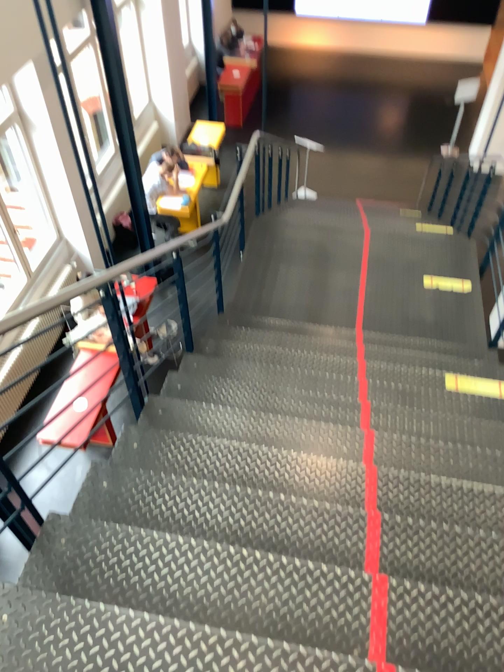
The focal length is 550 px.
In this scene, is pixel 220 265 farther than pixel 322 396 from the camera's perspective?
Yes

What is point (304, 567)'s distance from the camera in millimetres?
1830

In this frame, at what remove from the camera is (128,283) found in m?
2.61

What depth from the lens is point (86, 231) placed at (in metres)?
2.28

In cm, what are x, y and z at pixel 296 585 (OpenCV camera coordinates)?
(15, 82, 176)

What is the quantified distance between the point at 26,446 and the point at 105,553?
1.46 ft

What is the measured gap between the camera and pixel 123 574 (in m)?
1.77

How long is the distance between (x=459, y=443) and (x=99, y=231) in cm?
200

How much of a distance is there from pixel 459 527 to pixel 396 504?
25 centimetres

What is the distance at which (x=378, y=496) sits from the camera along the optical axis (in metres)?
2.27

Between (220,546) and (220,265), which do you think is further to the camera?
(220,265)

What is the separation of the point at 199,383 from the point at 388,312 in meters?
2.18

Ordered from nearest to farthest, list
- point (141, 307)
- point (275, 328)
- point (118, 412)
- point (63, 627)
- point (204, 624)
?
point (63, 627)
point (204, 624)
point (118, 412)
point (141, 307)
point (275, 328)

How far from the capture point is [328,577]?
5.89 ft

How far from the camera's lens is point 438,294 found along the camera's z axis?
498 cm

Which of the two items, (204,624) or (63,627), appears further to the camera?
(204,624)

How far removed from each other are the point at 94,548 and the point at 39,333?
0.75m

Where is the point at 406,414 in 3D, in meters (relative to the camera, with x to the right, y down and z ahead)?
(0.87, 0.48, 3.07)

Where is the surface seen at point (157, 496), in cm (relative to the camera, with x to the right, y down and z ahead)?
(-37, 66, 216)

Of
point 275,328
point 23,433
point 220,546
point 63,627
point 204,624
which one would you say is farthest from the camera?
point 275,328

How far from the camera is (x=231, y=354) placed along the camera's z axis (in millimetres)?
3764

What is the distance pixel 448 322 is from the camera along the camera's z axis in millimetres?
4648

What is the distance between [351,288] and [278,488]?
2.92 m
